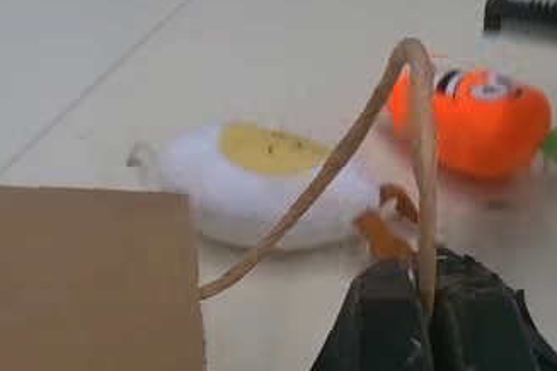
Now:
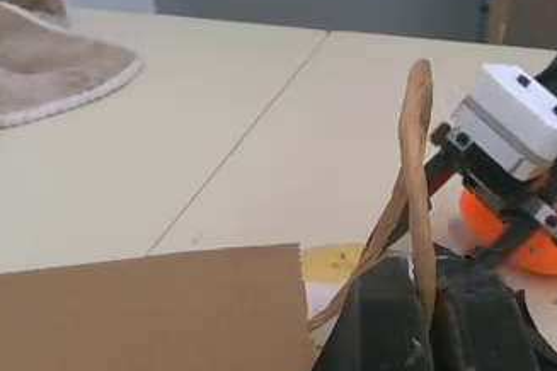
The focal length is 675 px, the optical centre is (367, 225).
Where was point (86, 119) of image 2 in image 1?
out of view
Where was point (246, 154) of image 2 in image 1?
[149, 53]
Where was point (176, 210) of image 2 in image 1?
[62, 108]
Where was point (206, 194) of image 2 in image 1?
[99, 93]
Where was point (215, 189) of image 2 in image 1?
[110, 88]
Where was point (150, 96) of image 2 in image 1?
out of view
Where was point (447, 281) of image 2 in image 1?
on the gripper
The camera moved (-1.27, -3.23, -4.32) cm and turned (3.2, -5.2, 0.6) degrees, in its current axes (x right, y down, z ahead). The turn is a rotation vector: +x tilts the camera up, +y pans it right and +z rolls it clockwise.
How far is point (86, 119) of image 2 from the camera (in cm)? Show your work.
Match in image 1: out of view, so can't triangulate
Depth ≈ 53.4 cm
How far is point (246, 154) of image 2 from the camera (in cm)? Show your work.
Match in image 1: (149, 53)
Lens distortion: small
With the camera's turn undone = (149, 53) rotated by (-3.2, 5.2, -0.6) degrees = (216, 98)
Parallax in y = 98 - 154 = -56 px
Pixels from centre = 98 - 225 = -127 px
Depth = (focal length × move down - pixels from centre × move ahead) / parallax = (675 × (-3.23) - (-127) × (-4.32)) / (-56) = (-2180.25 - 548.64) / (-56) = -2728.89 / (-56) = 48.7 cm
